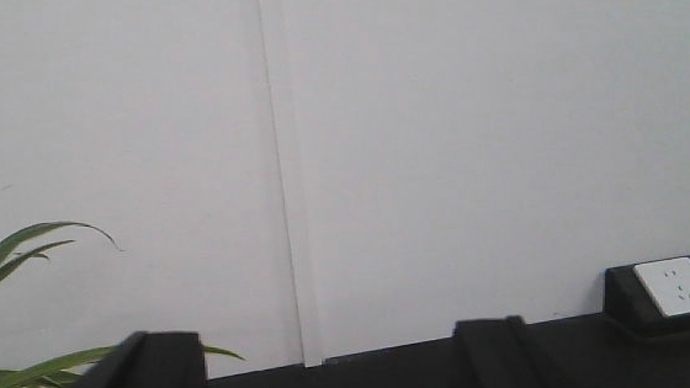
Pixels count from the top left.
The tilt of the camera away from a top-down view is 74°.
